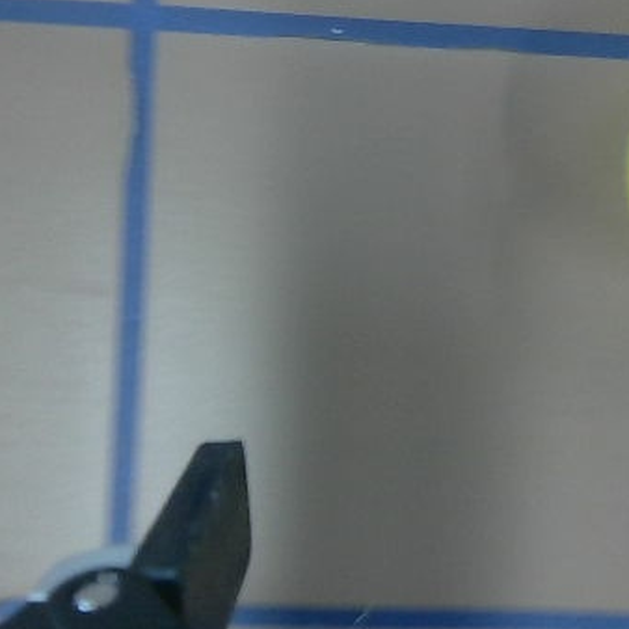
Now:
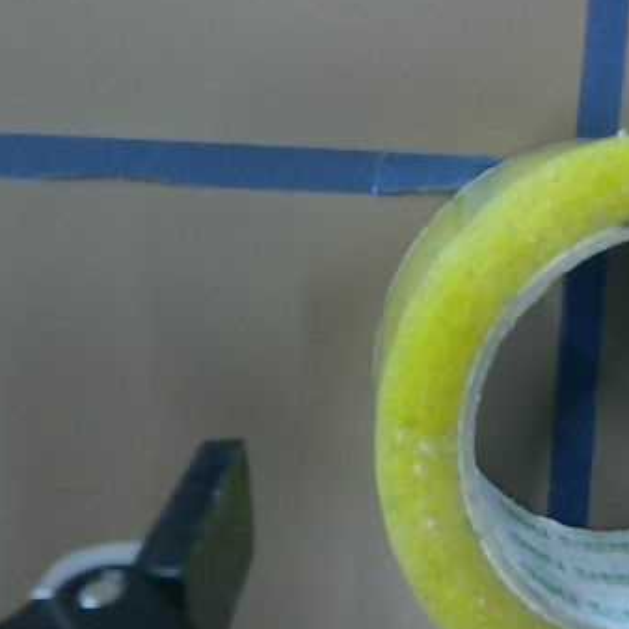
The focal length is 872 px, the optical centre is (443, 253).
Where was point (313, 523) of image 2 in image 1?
[587, 251]
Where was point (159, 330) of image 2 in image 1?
[506, 135]
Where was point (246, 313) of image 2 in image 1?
[555, 126]
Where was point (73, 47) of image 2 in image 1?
out of view
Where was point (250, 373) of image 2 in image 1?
[556, 161]
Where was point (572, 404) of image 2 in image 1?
out of view
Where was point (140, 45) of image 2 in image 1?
out of view
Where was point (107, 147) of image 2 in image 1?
[485, 30]
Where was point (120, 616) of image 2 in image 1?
on the gripper
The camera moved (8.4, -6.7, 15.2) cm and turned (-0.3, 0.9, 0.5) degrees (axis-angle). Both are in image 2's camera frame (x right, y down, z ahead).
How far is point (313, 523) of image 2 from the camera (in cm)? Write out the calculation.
In image 1: (587, 251)
Lens distortion: small
Corrected for the turn = (587, 251) rotated by (0.3, -0.9, -0.5) degrees = (573, 245)
Shift in y = 245 − 523 = -278 px
Pixels from centre = 245 − 253 = -8 px
Depth = (focal length × move down − pixels from centre × move ahead) ÷ shift = (872 × (-6.7) − (-8) × 15.2) ÷ (-278) = (-5842.4 − (-121.6)) ÷ (-278) = -5720.8 ÷ (-278) = 20.6 cm
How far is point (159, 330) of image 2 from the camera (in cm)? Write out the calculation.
In image 1: (506, 135)
Lens distortion: small
Corrected for the turn = (506, 135) rotated by (0.3, -0.9, -0.5) degrees = (491, 130)
Shift in x = 491 − 159 = 332 px
Pixels from centre = 491 − 443 = 48 px
Depth = (focal length × move right − pixels from centre × move ahead) ÷ shift = (872 × 8.4 − 48 × 15.2) ÷ 332 = (7324.8 − 729.6) ÷ 332 = 6595.2 ÷ 332 = 19.9 cm
